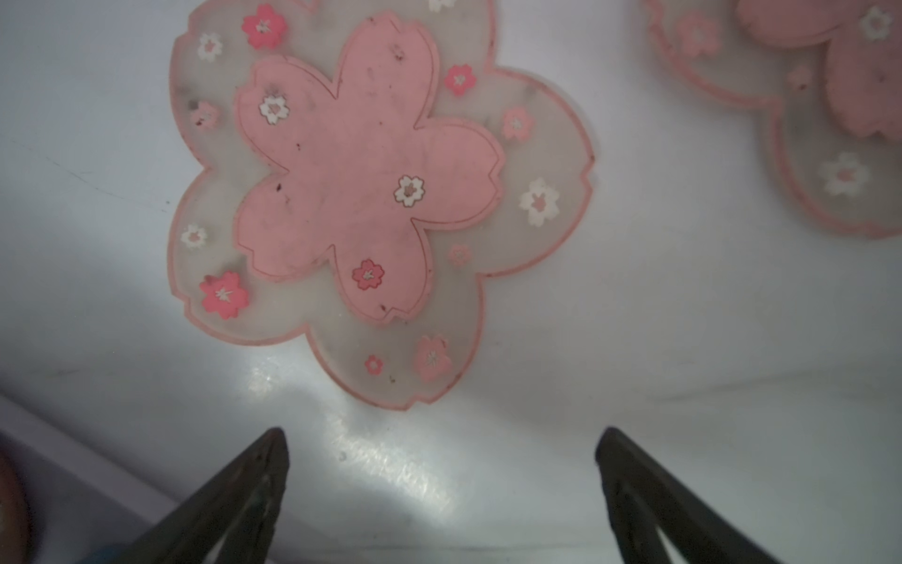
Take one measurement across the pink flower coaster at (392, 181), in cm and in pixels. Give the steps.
Real span ≈ 15.1 cm
Opposite edges: (179, 204), (587, 204)
Span in the image = 587 - 179 = 408 px
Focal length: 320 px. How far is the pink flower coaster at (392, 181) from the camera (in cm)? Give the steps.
Distance from the camera = focal length * real span / span in the image = 320 * 15.1 / 408 = 11.8 cm
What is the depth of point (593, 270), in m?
0.11
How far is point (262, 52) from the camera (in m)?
0.12
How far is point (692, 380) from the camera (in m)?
0.11
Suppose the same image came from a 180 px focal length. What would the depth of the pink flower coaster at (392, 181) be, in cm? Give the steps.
Distance from the camera = focal length * real span / span in the image = 180 * 15.1 / 408 = 6.7 cm
